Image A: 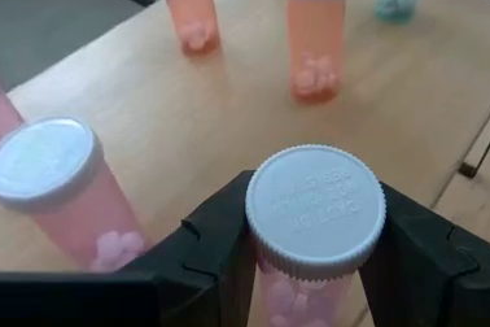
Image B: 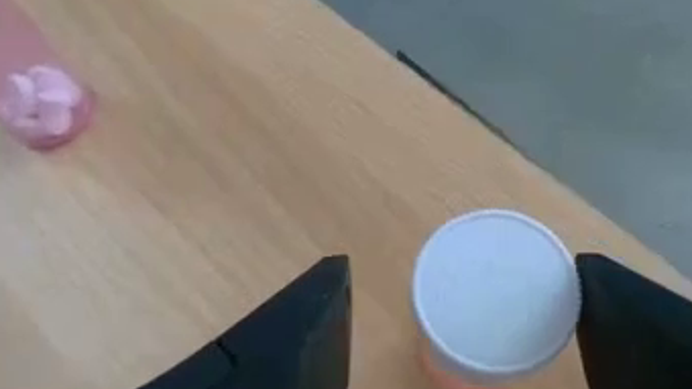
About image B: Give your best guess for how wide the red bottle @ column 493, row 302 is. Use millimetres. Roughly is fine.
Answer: 25 millimeters
